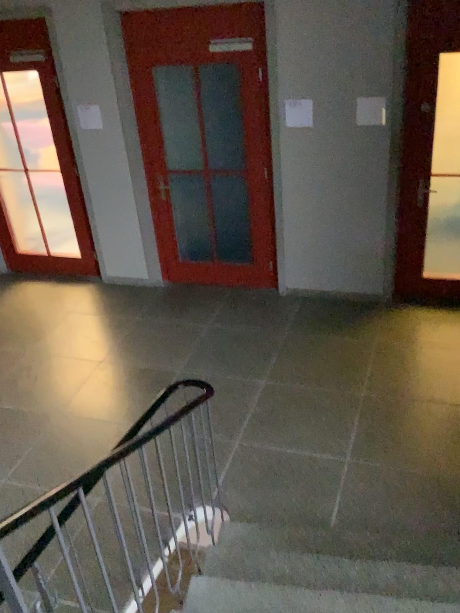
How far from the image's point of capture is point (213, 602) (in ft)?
8.84

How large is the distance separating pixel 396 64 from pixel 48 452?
3.64 m

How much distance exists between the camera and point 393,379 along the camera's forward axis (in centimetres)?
476

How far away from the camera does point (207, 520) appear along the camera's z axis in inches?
115

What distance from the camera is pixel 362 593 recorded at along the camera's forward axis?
9.00ft

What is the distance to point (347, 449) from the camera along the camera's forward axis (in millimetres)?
4142

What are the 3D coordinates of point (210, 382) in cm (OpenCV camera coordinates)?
(-15, 57, 485)

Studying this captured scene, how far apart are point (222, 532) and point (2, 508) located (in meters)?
1.46

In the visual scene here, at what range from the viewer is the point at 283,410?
179 inches

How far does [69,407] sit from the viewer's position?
4.76 m

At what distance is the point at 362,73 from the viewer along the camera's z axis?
4785 millimetres

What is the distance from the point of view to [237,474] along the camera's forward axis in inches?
158

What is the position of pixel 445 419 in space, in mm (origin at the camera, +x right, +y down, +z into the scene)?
(1427, 749, 4308)

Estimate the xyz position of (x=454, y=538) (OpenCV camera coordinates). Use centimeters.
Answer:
(116, 120, 335)
